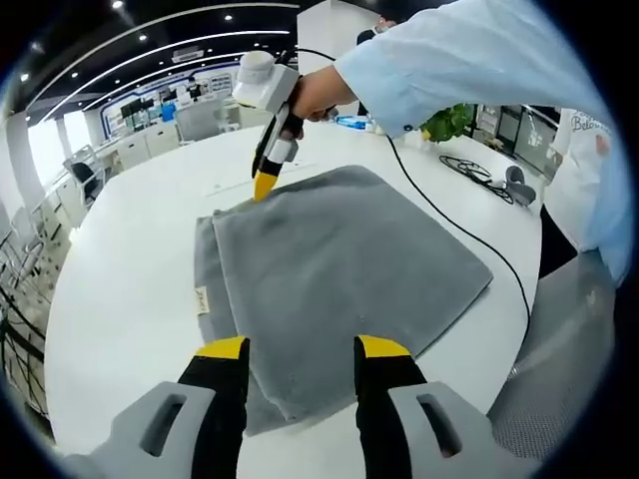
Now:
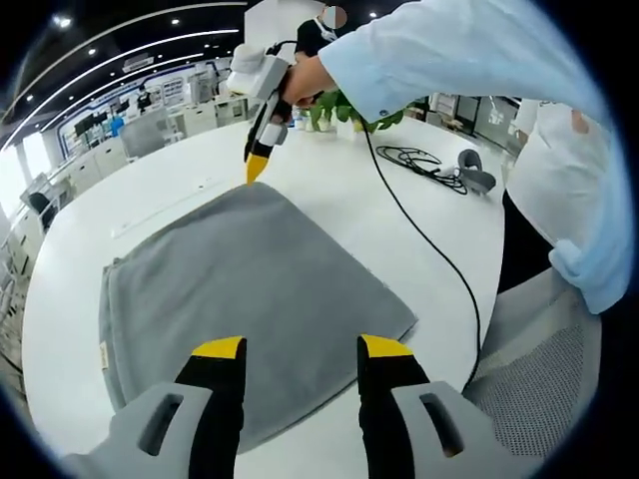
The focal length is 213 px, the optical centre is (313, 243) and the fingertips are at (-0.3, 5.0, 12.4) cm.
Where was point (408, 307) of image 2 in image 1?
[487, 268]
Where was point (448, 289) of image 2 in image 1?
[504, 270]
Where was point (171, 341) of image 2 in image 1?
[295, 289]
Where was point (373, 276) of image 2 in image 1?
[461, 246]
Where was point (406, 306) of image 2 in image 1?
[486, 268]
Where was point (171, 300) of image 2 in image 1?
[296, 250]
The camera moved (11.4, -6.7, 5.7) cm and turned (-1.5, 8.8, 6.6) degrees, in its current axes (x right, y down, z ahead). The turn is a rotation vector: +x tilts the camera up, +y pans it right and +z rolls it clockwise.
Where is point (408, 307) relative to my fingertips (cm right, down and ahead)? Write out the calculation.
Match in image 1: (487, 268)
Lens distortion: too large to triangulate
Depth ≈ 21.7 cm
Right of the camera ≈ 10.8 cm
Down from the camera ≈ 7.3 cm
From the fingertips = (right, down, depth) − fingertips = (10.8, 7.3, 21.7) − (-0.3, 5.0, 12.4) = (11.1, 2.3, 9.3) cm
Between the fingers? no
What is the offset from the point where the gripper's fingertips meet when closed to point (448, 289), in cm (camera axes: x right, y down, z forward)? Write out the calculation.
Match in image 1: (504, 270)
Lens distortion: too large to triangulate
Depth ≈ 25.1 cm
Right of the camera ≈ 19.1 cm
Down from the camera ≈ 6.5 cm
From the fingertips = (right, down, depth) − fingertips = (19.1, 6.5, 25.1) − (-0.3, 5.0, 12.4) = (19.4, 1.5, 12.7) cm
Between the fingers? no
